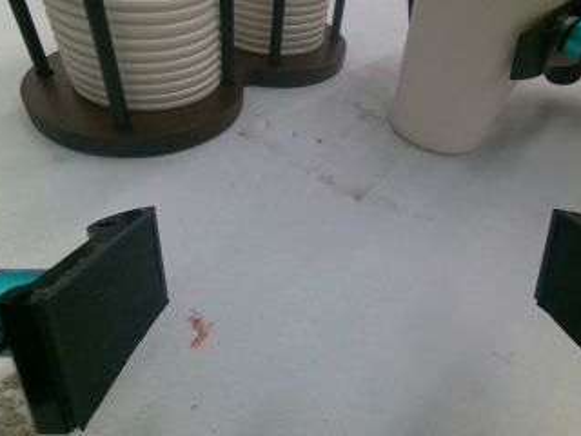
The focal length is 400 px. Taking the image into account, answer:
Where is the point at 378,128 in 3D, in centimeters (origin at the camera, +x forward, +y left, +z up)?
(22.5, -5.1, 5.2)

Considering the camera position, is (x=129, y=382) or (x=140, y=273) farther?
(x=129, y=382)

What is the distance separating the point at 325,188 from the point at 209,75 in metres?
0.084

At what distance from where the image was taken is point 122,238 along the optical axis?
8.0 cm

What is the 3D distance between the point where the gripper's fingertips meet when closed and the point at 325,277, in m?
0.038

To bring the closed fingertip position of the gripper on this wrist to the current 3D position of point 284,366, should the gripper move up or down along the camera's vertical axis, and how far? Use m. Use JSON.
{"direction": "down", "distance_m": 0.038}

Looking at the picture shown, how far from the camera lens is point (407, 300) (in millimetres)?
144

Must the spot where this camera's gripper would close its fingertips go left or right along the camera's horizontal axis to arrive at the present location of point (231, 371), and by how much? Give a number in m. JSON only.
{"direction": "left", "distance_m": 0.034}

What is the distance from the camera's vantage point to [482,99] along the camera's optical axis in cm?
18.7

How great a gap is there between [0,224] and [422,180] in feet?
0.588

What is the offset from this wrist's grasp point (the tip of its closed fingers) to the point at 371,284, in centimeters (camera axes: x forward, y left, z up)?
(3.5, -1.4, -1.8)

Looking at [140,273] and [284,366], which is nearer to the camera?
[140,273]

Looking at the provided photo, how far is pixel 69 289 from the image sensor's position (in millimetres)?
63

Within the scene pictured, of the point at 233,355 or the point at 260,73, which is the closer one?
the point at 233,355

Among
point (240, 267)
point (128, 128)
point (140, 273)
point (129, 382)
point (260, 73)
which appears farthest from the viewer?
point (260, 73)

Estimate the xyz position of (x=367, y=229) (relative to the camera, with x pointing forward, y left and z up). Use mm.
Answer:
(167, -33, -5)

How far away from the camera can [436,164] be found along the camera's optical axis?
206 mm

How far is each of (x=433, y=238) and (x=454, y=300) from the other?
1.21 inches

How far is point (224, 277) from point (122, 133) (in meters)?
0.085

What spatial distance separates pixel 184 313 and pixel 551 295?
10.6 cm

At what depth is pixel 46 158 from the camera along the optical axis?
0.586 ft

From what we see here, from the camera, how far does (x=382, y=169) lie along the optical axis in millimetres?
197

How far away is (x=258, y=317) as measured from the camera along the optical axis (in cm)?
13.3

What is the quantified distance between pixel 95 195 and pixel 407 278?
0.427ft

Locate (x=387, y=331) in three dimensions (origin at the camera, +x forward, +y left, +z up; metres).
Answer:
(0.134, -0.034, -0.039)

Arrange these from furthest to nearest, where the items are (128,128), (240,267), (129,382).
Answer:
1. (128,128)
2. (240,267)
3. (129,382)

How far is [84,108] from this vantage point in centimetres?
19.0
